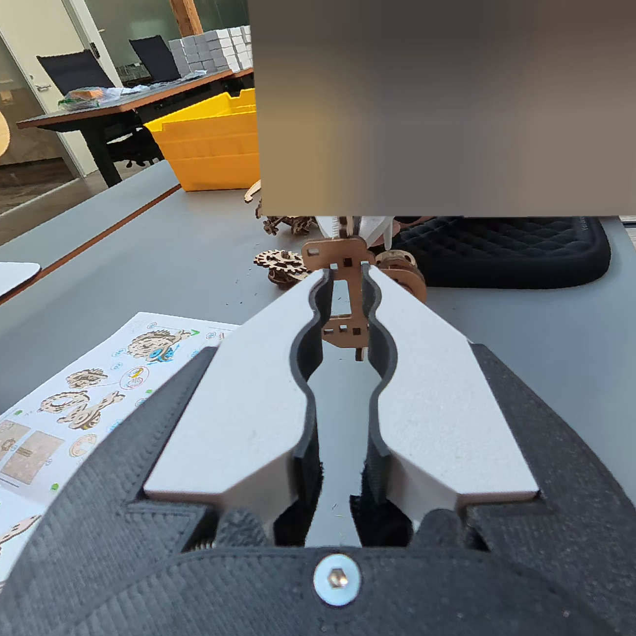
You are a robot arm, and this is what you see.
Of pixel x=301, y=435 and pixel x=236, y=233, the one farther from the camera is pixel x=236, y=233.
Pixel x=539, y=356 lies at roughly twenty-two centimetres from the camera.
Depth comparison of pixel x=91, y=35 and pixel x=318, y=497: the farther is pixel x=91, y=35.
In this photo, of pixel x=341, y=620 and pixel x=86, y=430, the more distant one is pixel x=86, y=430.
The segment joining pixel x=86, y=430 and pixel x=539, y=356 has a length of twenty-seven centimetres.
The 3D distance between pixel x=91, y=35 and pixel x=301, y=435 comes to five hundred ninety-one centimetres.
